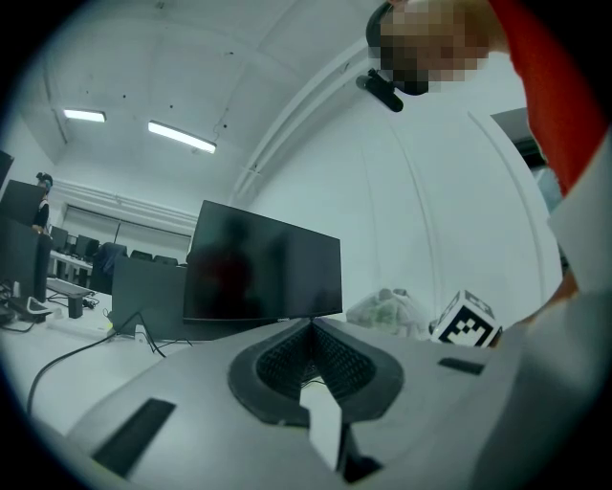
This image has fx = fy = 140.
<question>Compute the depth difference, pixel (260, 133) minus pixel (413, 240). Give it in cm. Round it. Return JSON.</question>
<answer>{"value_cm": 155}</answer>
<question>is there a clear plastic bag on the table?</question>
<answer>Yes, there is</answer>
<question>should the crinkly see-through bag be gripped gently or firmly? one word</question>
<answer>Gently</answer>
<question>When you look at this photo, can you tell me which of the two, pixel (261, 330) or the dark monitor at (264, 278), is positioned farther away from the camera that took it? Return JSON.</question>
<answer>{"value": "dark monitor at (264, 278)"}</answer>
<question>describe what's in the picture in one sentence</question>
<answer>A fisheye view over a gripper in a white-walled office, with a switched-off monitor on a desk, a plastic bag, a cube with a black-and-white marker, and a person in red leaning in at the upper right.</answer>
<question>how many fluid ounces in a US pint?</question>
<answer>16 fluid ounces</answer>
